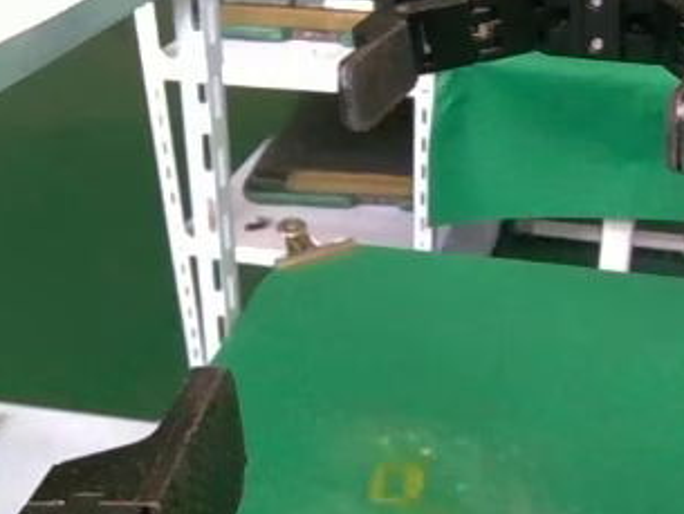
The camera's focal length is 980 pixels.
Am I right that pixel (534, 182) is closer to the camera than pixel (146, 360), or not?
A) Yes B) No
A)
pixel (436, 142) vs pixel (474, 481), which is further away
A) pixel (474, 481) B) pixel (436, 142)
B)
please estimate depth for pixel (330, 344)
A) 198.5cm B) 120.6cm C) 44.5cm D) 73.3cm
D)
